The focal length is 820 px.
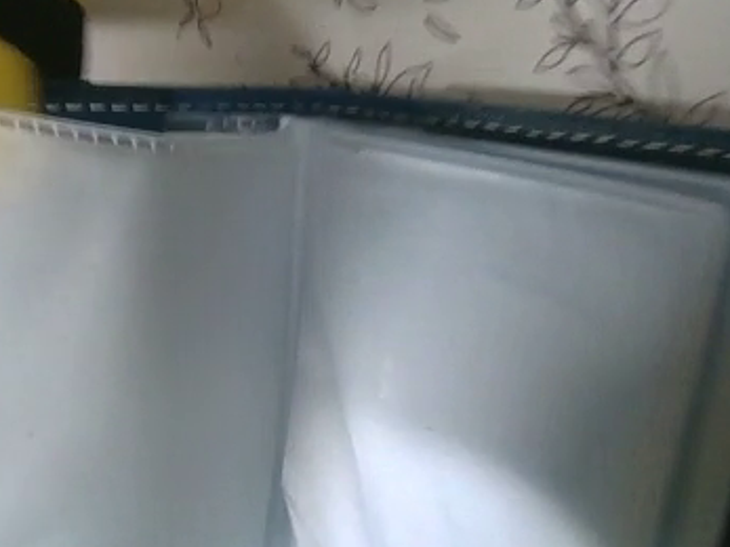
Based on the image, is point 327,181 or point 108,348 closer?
point 108,348

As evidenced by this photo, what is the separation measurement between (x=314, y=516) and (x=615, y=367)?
5.8 centimetres

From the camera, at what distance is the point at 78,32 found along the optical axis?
0.119 metres

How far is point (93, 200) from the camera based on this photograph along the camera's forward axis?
3.71 inches

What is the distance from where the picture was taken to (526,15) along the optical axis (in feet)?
0.360

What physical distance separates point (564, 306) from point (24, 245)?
68 mm

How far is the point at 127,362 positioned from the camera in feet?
0.336

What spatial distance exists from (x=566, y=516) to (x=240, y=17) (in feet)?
0.301

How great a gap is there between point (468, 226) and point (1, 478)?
69 mm

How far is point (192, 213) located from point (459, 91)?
0.041m

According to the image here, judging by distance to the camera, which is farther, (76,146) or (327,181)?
(327,181)

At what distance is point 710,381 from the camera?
0.102m

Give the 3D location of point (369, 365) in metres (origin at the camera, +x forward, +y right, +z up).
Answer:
(0.126, 0.000, -0.014)

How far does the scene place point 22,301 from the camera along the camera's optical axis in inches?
3.64

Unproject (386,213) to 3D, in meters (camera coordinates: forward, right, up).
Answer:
(0.121, 0.003, 0.009)

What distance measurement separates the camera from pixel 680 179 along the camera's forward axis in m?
0.101

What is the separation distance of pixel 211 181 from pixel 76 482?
42 millimetres

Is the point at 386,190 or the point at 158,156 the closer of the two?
the point at 158,156

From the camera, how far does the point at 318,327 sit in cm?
13.0

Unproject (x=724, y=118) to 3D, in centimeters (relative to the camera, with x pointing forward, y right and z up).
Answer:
(9.9, 4.2, 1.8)

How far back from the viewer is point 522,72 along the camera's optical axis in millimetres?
111
